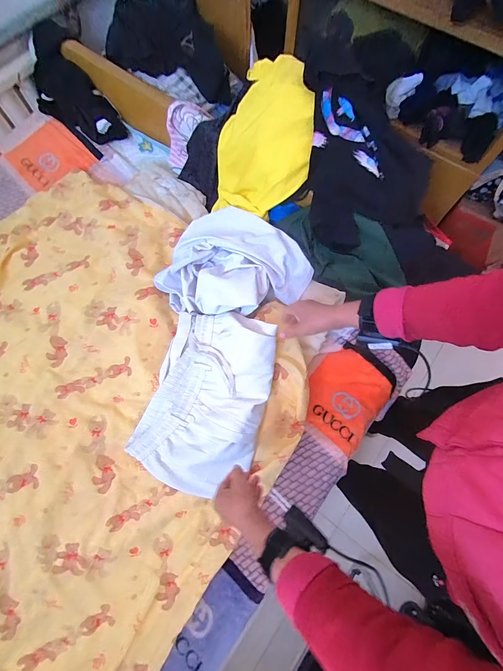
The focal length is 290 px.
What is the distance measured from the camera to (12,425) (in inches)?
27.48

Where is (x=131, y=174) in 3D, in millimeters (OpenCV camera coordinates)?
(-392, -526, 980)

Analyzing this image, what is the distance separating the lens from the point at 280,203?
2.532 ft

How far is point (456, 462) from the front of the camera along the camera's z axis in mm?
302

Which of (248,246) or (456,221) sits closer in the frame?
(248,246)

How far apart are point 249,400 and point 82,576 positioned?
0.509m

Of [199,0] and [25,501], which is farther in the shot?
[199,0]

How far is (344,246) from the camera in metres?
0.723

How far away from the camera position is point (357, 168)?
2.270 feet

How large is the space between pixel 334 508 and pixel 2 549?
105.0cm

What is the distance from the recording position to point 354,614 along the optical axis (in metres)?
0.285

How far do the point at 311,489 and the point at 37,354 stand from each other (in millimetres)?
754

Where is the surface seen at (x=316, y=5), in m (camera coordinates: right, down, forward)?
(0.223, -1.127, 1.026)

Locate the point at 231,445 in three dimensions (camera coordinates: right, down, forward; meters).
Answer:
(-0.043, 0.238, 0.632)

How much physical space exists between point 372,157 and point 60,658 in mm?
1267

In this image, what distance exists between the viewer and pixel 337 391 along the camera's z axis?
2.509 ft

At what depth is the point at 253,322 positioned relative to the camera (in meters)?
0.660

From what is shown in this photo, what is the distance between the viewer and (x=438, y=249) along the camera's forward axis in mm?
662

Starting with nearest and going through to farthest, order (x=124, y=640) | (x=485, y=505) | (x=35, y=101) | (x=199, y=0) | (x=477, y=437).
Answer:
1. (x=485, y=505)
2. (x=477, y=437)
3. (x=124, y=640)
4. (x=35, y=101)
5. (x=199, y=0)

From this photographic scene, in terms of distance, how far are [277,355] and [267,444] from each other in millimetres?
214

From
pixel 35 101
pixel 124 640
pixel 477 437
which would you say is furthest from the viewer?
pixel 35 101

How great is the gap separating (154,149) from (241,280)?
26.53 inches

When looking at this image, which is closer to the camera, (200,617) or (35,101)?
(200,617)
